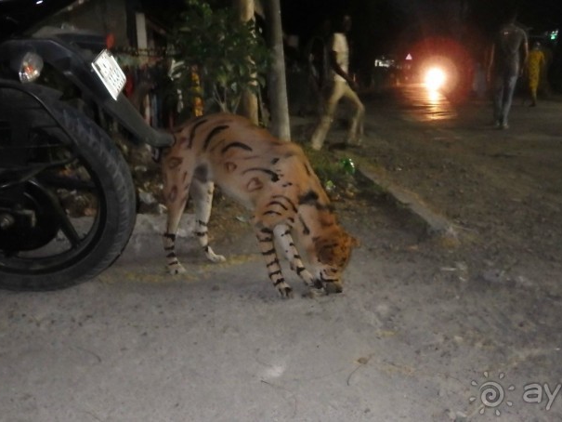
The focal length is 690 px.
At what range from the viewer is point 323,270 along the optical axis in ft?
14.2

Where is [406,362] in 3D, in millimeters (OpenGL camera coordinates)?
(631, -764, -3456)

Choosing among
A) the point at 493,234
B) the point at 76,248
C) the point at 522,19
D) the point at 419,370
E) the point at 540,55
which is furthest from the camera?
the point at 522,19

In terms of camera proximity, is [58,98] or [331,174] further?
[331,174]

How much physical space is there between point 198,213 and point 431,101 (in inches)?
734

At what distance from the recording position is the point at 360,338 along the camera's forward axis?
12.2 feet

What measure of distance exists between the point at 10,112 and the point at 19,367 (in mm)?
1367

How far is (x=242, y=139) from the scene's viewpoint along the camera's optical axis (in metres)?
4.55

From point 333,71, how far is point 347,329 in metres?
6.01

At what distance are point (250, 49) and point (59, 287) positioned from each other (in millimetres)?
3420

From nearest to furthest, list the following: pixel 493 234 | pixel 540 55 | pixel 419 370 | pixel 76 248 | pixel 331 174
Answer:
pixel 419 370 < pixel 76 248 < pixel 493 234 < pixel 331 174 < pixel 540 55

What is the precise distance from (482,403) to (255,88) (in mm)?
4737

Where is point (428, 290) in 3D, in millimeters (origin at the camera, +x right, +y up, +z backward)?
(944, -508, -4393)

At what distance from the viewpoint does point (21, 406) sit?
3050 mm

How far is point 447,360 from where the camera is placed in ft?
11.4

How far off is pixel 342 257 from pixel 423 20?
5614cm

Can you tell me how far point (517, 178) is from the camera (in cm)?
785

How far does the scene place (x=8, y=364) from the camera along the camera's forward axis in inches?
135

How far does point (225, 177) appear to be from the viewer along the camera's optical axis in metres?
4.57

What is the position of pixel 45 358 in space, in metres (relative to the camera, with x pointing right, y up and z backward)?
(-1.20, -0.75, -3.48)

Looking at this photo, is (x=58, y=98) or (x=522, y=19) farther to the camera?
(x=522, y=19)

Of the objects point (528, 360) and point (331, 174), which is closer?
point (528, 360)

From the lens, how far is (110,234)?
12.6 feet
